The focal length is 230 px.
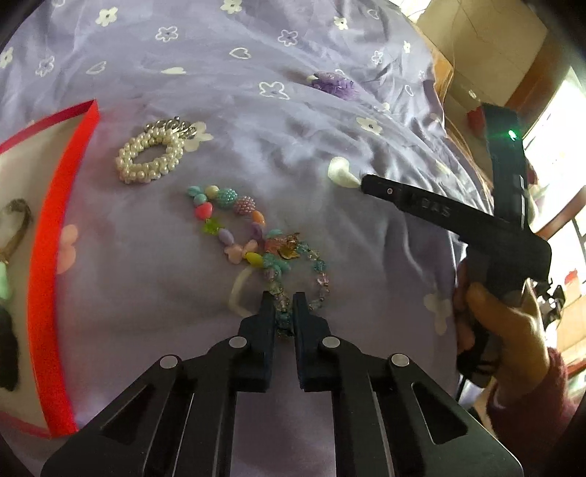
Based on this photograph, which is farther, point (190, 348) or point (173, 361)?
point (190, 348)

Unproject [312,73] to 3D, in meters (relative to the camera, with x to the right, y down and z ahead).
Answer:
(0.057, -0.314, 0.336)

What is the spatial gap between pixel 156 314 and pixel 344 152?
0.225m

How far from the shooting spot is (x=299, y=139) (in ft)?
0.691

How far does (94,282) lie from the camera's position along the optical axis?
9.6cm

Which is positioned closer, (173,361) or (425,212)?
(173,361)

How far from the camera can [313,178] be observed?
18.9 cm

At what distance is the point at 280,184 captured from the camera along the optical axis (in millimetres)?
174

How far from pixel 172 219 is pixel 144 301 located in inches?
2.20

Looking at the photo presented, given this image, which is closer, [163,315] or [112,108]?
[163,315]

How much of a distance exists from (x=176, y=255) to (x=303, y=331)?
8.4cm

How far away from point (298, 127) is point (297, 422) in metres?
0.249

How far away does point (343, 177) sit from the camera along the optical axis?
204mm

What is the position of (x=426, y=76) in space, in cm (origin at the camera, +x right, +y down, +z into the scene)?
(48.5, -55.3, 48.6)

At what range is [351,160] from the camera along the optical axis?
22.0 centimetres

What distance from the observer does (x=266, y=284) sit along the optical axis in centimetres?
12.7

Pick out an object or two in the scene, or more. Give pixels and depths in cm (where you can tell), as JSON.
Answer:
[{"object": "purple bedsheet", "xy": [147, 279], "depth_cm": 11.0}, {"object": "red jewelry box", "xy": [45, 244]}, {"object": "glass-bead bracelet", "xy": [315, 272]}, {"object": "pearl bracelet", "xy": [150, 158]}]

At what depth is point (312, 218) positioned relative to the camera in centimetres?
16.7
